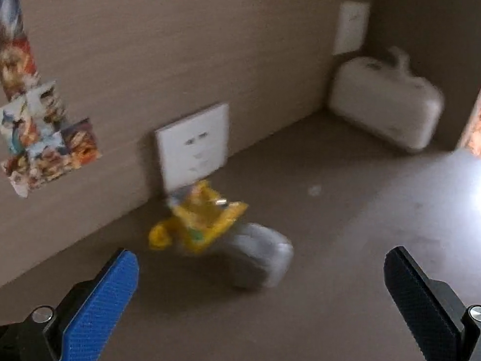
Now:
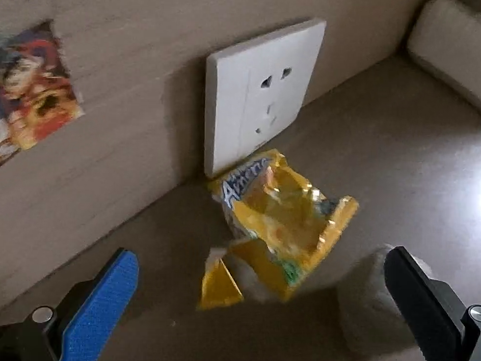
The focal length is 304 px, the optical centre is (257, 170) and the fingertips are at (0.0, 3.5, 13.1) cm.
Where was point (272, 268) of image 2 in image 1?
[190, 237]
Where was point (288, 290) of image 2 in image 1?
[197, 248]
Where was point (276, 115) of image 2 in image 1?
[206, 159]
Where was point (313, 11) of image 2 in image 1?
[219, 98]
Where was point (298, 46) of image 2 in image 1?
[209, 120]
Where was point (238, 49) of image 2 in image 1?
[170, 126]
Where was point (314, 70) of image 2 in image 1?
[229, 131]
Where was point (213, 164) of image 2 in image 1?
[167, 187]
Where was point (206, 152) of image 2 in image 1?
[163, 180]
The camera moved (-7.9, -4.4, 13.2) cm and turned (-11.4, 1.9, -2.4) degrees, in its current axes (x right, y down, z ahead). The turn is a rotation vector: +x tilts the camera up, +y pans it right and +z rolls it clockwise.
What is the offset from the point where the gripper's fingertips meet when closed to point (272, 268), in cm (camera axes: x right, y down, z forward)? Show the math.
Match in image 1: (190, 237)
Lens distortion: small
Without the rotation = (190, 237) rotated by (11.4, -1.9, 2.4) degrees = (179, 173)
Parallax in y = 173 - 268 = -95 px
Pixels from centre = 173 - 170 = 3 px
Depth = (focal length * move down - pixels from centre * move ahead) / parallax = (304 * (-4.4) - 3 * 13.2) / (-95) = (-1337.6 - 39.6) / (-95) = -1377.2 / (-95) = 14.5 cm
Right of the camera: about 0.7 cm
Down from the camera: about 4.9 cm
Offset = (right, down, depth) - fingertips = (0.7, 4.9, 14.5) - (0.0, 3.5, 13.1) = (0.7, 1.4, 1.4) cm
Is that point where the fingertips would close? maybe
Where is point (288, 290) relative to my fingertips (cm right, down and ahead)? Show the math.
Match in image 1: (197, 248)
Lens distortion: small
Without the rotation = (197, 248) rotated by (11.4, -1.9, 2.4) degrees = (186, 184)
Parallax in y = 184 - 290 = -106 px
Pixels from centre = 184 - 170 = 14 px
Depth = (focal length * move down - pixels from centre * move ahead) / parallax = (304 * (-4.4) - 14 * 13.2) / (-106) = (-1337.6 - 184.8) / (-106) = -1522.4 / (-106) = 14.4 cm
Right of the camera: about 1.6 cm
Down from the camera: about 6.0 cm
Offset = (right, down, depth) - fingertips = (1.6, 6.0, 14.4) - (0.0, 3.5, 13.1) = (1.6, 2.5, 1.3) cm
Is that point where the fingertips would close? no
